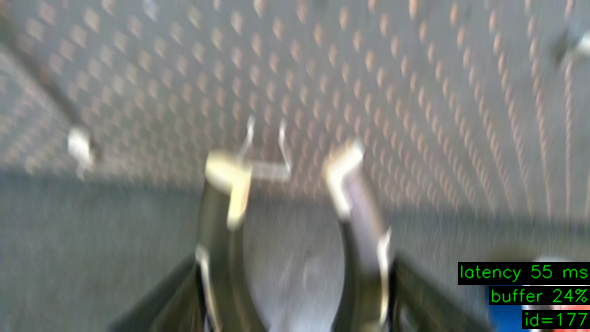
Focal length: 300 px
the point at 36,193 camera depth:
32.1 cm
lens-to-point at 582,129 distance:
24.9 cm
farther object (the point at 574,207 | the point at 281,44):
The point at 574,207
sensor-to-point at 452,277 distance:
35.0 cm
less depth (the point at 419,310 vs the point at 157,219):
The point at 419,310
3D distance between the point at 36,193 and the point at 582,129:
52.8 cm
